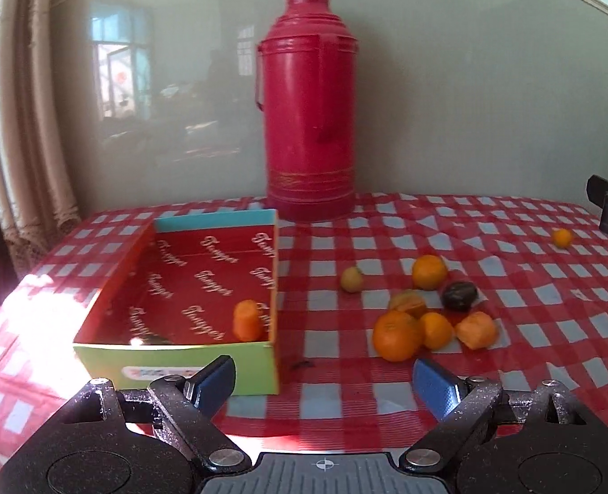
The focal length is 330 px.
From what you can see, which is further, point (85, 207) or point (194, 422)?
point (85, 207)

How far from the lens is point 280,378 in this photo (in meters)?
0.249

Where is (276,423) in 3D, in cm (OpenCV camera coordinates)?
(-2.1, 12.3, 21.1)

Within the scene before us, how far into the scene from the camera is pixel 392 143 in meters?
0.598

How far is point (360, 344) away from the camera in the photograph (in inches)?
11.00

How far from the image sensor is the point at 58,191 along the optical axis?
1.868ft

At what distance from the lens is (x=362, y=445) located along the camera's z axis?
0.192 meters

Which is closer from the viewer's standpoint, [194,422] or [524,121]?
[194,422]

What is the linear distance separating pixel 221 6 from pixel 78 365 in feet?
1.975

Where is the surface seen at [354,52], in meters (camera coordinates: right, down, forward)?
(0.069, -0.290, 0.431)

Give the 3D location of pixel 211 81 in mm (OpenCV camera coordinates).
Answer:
(-174, -309, 552)

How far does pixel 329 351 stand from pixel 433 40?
568 millimetres

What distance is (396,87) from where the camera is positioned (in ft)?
1.801

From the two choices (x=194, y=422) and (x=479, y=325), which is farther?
(x=479, y=325)

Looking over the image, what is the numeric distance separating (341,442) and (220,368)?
130 mm

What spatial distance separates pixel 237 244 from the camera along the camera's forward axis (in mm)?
428

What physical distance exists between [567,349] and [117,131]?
0.806 metres

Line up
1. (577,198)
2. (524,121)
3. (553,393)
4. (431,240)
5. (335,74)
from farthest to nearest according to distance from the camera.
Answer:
(577,198) → (524,121) → (431,240) → (335,74) → (553,393)

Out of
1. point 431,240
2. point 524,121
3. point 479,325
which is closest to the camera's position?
point 479,325

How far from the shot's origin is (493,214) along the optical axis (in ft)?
1.735

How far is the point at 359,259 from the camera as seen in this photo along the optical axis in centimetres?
40.8

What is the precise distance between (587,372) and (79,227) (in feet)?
2.633

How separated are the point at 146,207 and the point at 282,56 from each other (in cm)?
39.1
